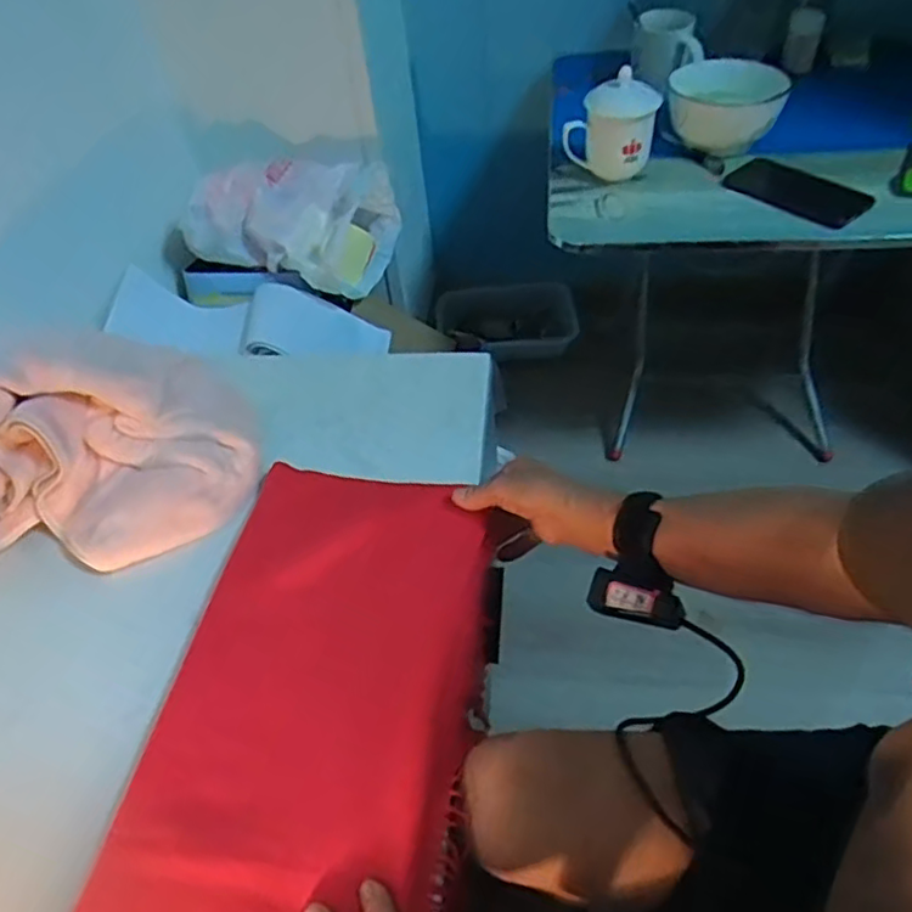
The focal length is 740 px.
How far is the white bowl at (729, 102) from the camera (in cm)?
98.9
